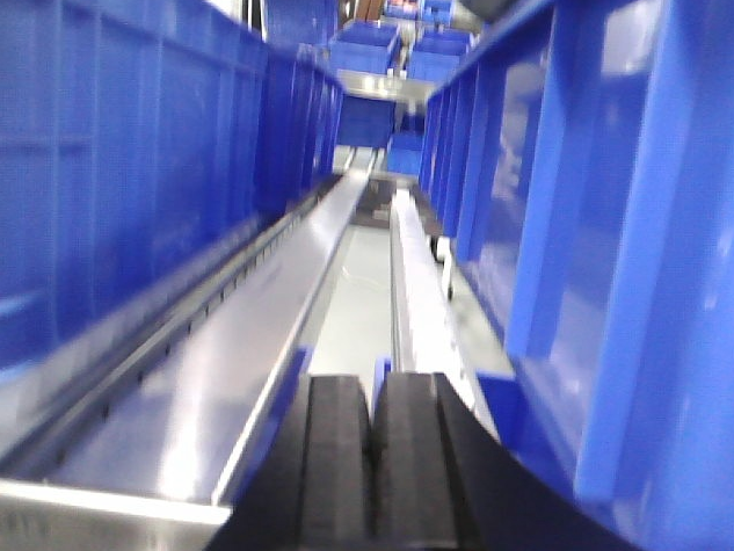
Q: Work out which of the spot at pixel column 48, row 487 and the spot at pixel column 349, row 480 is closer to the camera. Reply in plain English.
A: Of the spot at pixel column 349, row 480 and the spot at pixel column 48, row 487, the one nearer the lens is the spot at pixel column 349, row 480.
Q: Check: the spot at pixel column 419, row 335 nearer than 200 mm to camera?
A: No.
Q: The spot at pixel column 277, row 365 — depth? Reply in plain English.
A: The estimated depth of the spot at pixel column 277, row 365 from the camera is 258 mm.
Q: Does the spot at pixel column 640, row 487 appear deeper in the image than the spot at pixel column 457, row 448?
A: Yes.
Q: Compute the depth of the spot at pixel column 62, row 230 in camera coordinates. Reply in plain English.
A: In this image, the depth of the spot at pixel column 62, row 230 is roughly 239 mm.
